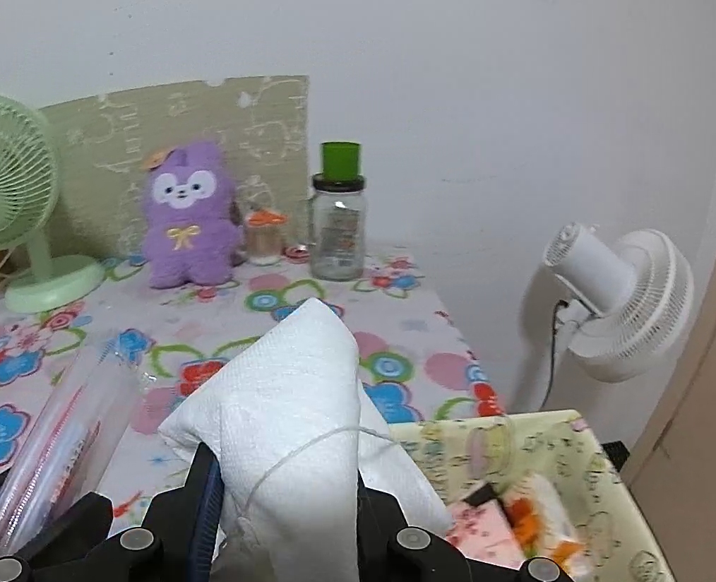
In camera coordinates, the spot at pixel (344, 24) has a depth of fifty-eight centimetres.
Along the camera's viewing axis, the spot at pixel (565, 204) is seventy-seven centimetres out.
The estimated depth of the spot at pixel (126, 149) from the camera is fifty-nine centimetres.
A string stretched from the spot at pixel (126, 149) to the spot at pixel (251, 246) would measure twenty-six centimetres.
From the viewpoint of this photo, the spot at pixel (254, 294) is fifty-five centimetres away.
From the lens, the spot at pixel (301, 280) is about sixty centimetres away.
